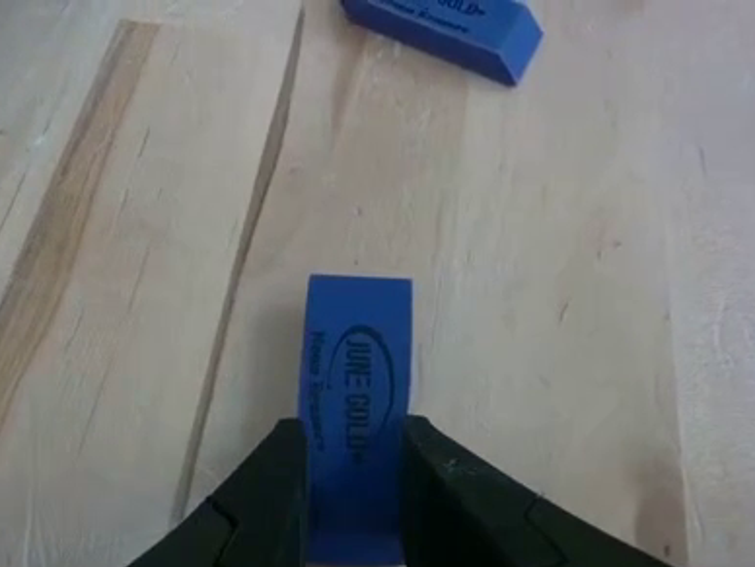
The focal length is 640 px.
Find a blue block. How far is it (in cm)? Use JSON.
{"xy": [359, 308], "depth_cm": 10.5}
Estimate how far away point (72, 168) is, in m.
0.124
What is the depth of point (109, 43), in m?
0.137
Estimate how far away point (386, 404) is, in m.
0.100
